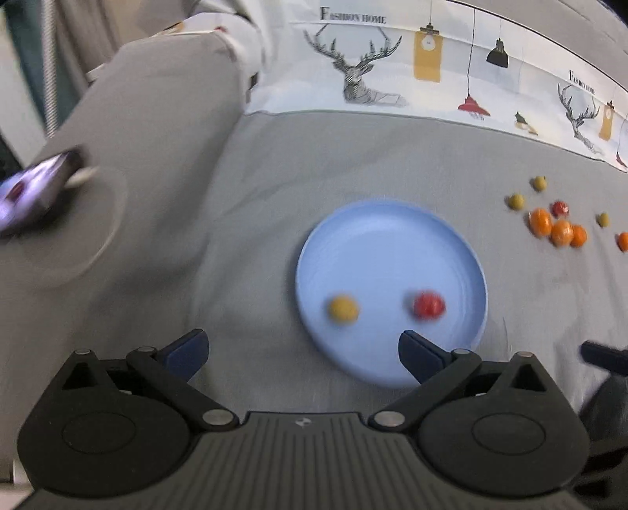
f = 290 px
From the image, the width of the round yellow fruit near (343, 308) is estimated at 30 millimeters.
The vector from the grey cloth near (151, 122) to the round yellow fruit near (343, 308) has a length of 253 millimeters.
Out of the blue plate and the grey cloth near (151, 122), closest to the camera is the grey cloth.
The camera sees the round yellow fruit near (343, 308) at a depth of 263 millimeters.
